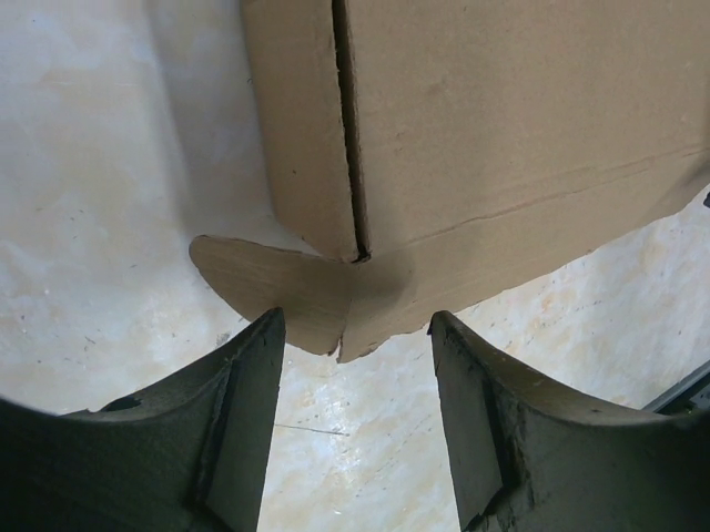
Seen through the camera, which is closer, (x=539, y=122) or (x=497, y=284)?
(x=539, y=122)

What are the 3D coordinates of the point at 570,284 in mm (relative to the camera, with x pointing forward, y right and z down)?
(311, 152, 13)

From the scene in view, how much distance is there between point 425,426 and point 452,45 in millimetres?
230

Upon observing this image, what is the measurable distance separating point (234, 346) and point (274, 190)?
0.076 meters

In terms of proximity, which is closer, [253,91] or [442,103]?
[442,103]

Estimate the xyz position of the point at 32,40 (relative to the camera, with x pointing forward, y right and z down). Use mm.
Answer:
(122, -93, -64)

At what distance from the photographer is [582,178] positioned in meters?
0.169

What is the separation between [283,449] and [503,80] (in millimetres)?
196

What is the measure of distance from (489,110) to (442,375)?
0.271 ft

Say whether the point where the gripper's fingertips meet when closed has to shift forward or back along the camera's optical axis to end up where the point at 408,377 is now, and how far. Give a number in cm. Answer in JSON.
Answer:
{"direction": "forward", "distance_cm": 10.5}

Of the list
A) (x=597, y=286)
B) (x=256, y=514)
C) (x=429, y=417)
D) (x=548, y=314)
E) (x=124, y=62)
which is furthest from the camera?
(x=597, y=286)

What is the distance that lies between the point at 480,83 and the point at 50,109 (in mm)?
129

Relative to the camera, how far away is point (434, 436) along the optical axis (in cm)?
28.8

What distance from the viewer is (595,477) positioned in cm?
5.3

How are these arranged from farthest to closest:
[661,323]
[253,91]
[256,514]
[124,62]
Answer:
[661,323], [253,91], [124,62], [256,514]

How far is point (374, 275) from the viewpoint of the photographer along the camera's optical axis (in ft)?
0.427

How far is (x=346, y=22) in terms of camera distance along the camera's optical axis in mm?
102

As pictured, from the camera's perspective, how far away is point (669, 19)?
0.164m

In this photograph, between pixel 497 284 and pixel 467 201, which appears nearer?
pixel 467 201

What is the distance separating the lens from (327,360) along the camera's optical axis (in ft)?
0.716

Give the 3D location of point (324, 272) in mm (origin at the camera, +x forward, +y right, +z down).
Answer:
(129, -11, 2)

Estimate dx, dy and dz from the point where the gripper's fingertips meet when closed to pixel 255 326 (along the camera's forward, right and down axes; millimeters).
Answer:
(-21, -32, -1)

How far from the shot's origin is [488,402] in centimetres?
8.6

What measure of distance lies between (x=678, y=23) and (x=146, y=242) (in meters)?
0.220

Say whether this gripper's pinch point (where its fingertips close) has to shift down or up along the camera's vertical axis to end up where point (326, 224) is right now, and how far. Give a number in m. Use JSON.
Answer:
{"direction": "up", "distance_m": 0.031}

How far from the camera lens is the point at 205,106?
151mm

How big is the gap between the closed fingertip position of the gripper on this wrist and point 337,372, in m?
0.084
